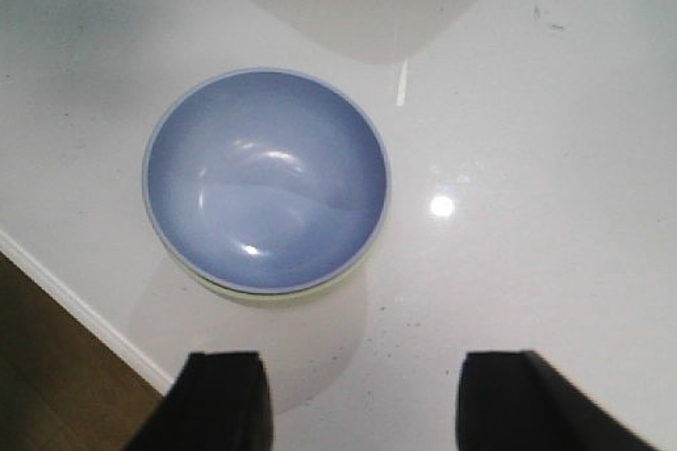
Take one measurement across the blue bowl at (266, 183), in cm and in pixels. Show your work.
Physical size ≈ 13.3 cm
Opposite edges: (143, 182), (388, 182)
Size in the image = 388 − 143 = 245 px
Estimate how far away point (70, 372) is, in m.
1.127
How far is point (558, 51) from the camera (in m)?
0.508
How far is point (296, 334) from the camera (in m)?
0.387
